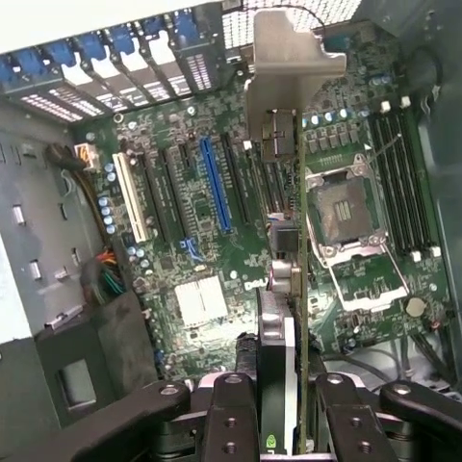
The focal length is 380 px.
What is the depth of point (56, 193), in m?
0.31
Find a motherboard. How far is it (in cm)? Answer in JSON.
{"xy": [190, 197], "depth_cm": 37.1}
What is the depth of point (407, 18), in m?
0.29
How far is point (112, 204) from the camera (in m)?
0.37
